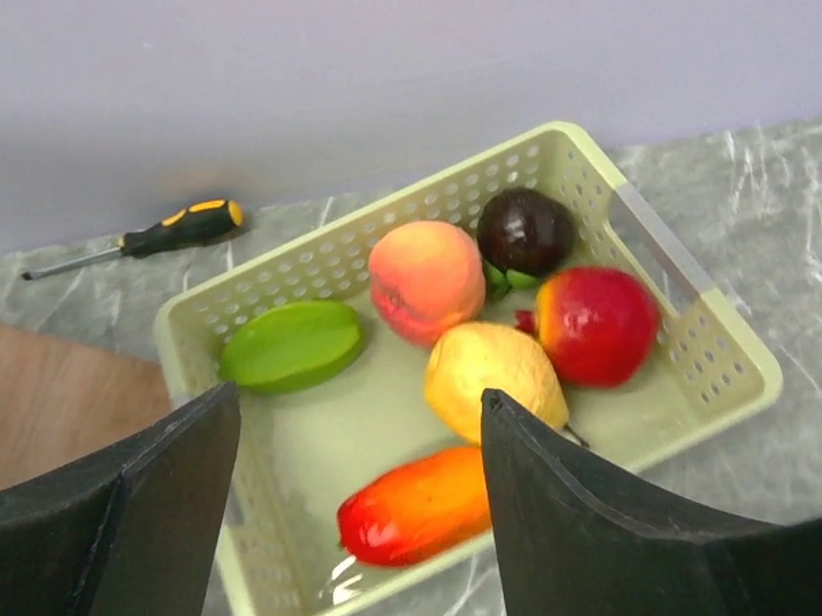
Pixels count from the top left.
### Is the red-orange fruit seen at 419,507 right of the gripper or left of it?
Right

### Is the green fruit seen at 292,346 right of the gripper or left of it?
Left

### Is the red fruit seen at 597,324 right of the gripper or left of it?
Right

### Is the pale green basket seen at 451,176 right of the gripper or left of it?
Right

### Is the dark purple fruit seen at 525,227 right of the gripper or left of it?
Right

### Range to the green fruit seen at 292,346?
386mm

